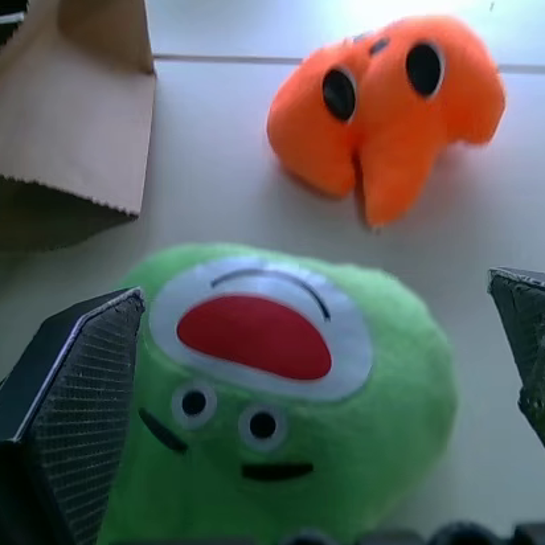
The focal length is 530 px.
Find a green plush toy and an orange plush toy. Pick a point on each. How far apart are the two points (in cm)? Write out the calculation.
Green plush toy: pixel (278, 405), depth ~ 11.1 cm
Orange plush toy: pixel (390, 107), depth ~ 18.9 cm
Offset across the image ~ 9.5 cm
Depth offset = 18.9 - 11.1 = 7.8 cm
Straight-line distance = sqrt(offset across the image**2 + depth offset**2) = sqrt(9.5**2 + 7.8**2) = 12.3 cm
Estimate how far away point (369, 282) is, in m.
0.135
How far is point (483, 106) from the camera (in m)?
0.192
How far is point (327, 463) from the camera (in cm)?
10.9
